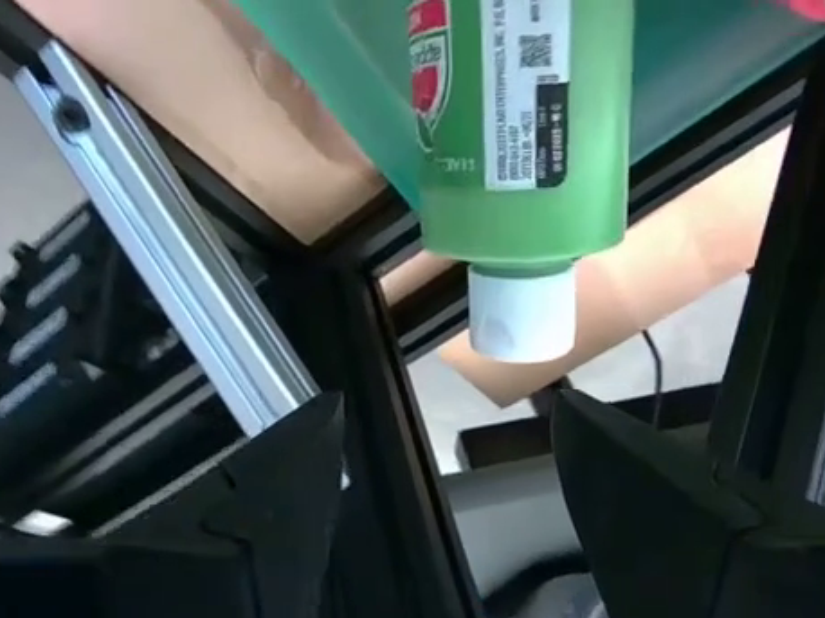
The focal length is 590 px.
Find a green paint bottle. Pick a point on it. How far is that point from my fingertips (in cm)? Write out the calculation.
Where the fingertips would meet: at (462, 421), depth ~ 10.9 cm
Green paint bottle: at (523, 62), depth ~ 12.1 cm
Ahead = object depth - fingertip depth = 12.1 - 10.9 = 1.2 cm
Right of the fingertips ~ 1.4 cm
Down from the fingertips ~ -7.2 cm
Straight-line distance = sqrt(ahead**2 + right**2 + down**2) = sqrt(1.2**2 + 1.4**2 + (-7.2)**2) = 7.4 cm
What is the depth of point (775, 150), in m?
0.264
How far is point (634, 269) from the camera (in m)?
0.305
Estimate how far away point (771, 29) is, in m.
0.154
